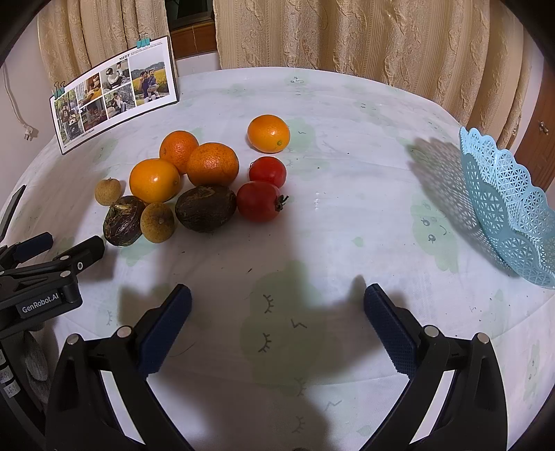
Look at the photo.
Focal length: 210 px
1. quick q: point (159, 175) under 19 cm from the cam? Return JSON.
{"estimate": true}
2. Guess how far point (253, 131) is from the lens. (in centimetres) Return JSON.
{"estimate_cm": 17.7}
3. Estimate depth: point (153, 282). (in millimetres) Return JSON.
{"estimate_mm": 117}
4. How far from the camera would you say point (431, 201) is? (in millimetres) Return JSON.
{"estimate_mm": 155}
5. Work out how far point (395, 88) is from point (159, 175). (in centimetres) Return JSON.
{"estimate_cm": 47.7}
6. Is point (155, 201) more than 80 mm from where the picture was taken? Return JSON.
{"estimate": true}
